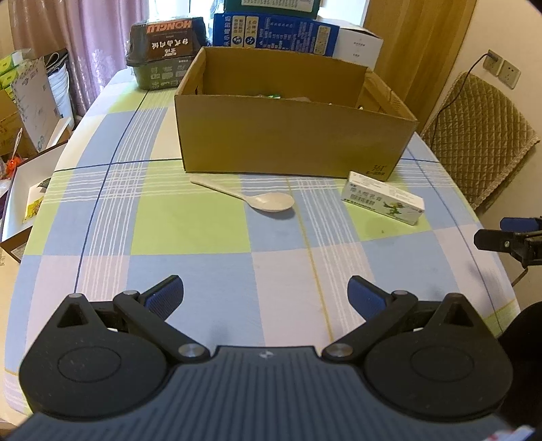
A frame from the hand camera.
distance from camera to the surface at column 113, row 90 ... 0.504 meters
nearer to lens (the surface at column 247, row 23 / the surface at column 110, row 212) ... the surface at column 110, row 212
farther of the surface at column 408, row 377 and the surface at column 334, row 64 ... the surface at column 334, row 64
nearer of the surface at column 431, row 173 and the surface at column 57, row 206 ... the surface at column 57, row 206
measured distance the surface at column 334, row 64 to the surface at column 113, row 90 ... 0.533 meters
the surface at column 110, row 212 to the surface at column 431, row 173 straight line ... 0.586 meters
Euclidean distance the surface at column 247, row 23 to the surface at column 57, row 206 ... 0.499 meters
